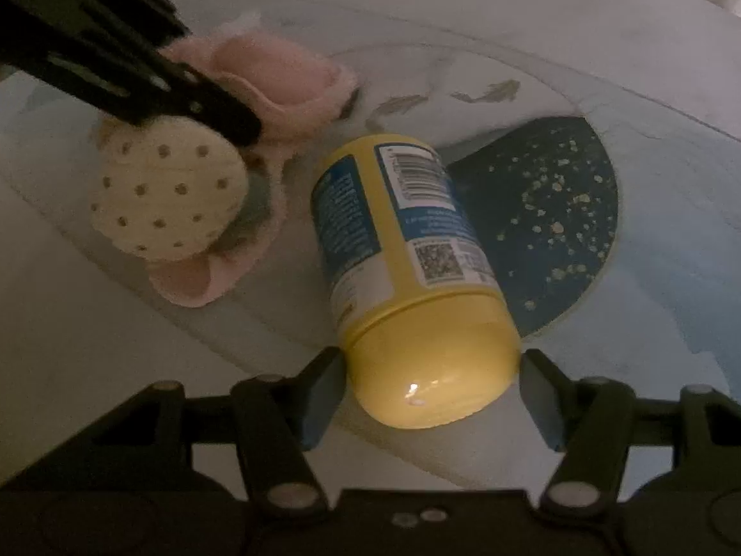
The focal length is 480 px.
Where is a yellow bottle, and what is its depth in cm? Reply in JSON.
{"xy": [429, 340], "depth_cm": 13.2}
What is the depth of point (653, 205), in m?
0.263
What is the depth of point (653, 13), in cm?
42.5
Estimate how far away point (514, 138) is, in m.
0.289
